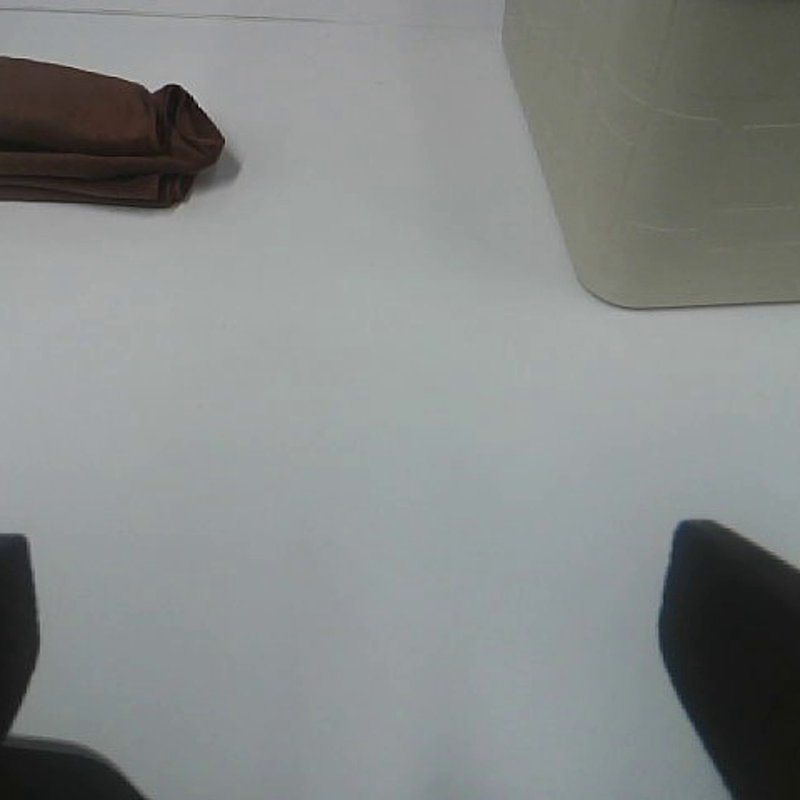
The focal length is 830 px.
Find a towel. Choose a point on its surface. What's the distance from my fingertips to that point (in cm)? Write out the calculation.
Where the fingertips would meet: pixel (345, 588), depth: about 12.0 cm
Towel: pixel (27, 129), depth: about 52.2 cm
Ahead = object depth - fingertip depth = 52.2 - 12.0 = 40.2 cm
Right of the fingertips: about -19.7 cm
Down from the fingertips: about -18.2 cm
Total distance = sqrt(ahead^2 + right^2 + down^2) = sqrt(40.2^2 + (-19.7)^2 + (-18.2)^2) = 48.3 cm
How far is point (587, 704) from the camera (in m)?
0.35
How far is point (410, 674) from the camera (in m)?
0.36
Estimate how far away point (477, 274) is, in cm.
51.1
